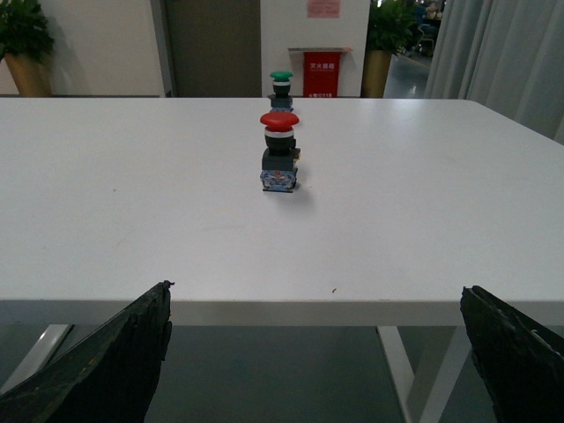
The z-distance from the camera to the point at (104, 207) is 34.7 centimetres.
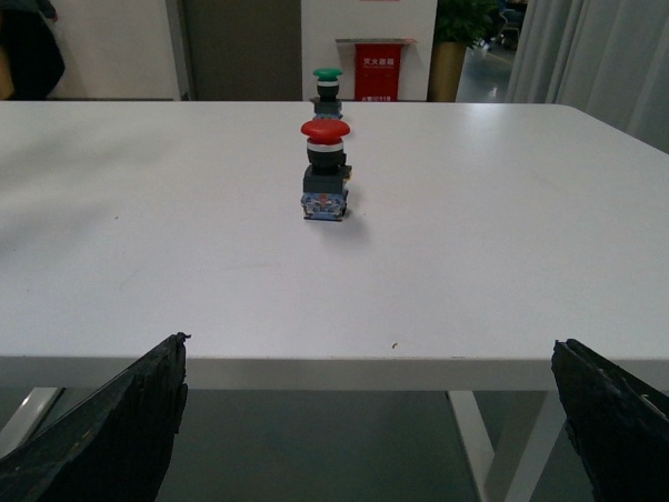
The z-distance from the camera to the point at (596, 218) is 39.2 centimetres.
